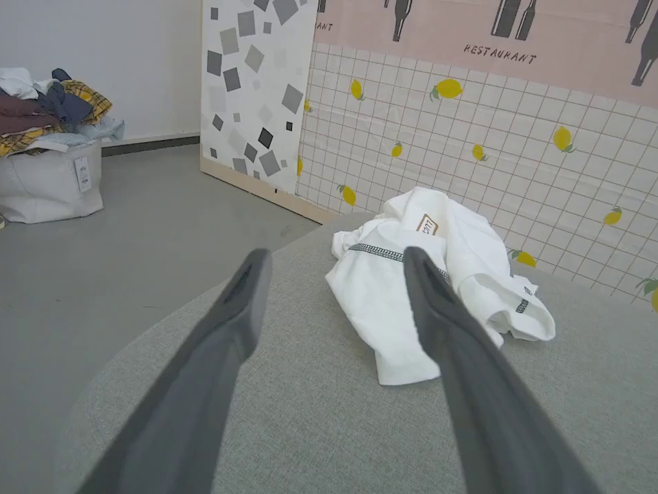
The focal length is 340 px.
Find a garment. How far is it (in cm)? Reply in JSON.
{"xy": [15, 114], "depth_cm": 86.7}
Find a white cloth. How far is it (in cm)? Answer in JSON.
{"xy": [463, 245], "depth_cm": 33.4}
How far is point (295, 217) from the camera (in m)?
1.367
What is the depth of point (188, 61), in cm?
172.0
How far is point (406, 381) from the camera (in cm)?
27.7
